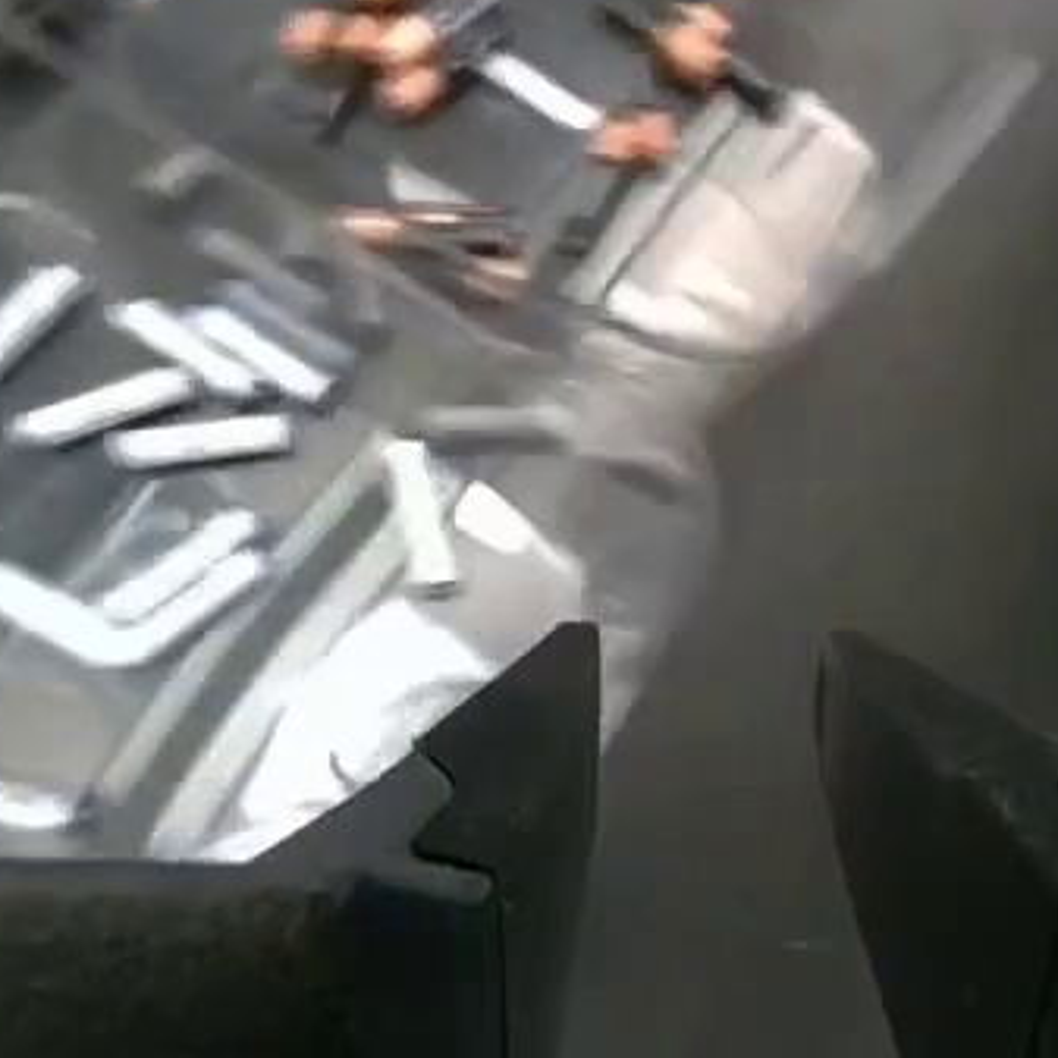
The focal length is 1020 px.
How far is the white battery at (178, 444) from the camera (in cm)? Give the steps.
Actual size ≈ 4.9 cm
Opposite edges: (111, 453), (289, 431)
Size in pixels = √((289 − 111)² + (453 − 431)²) = 179 px
Depth = focal length × actual size ÷ size in pixels = 1020 × 4.9 ÷ 179 = 27.9 cm
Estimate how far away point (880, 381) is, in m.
0.321
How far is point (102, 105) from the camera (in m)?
0.309
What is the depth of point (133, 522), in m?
0.279
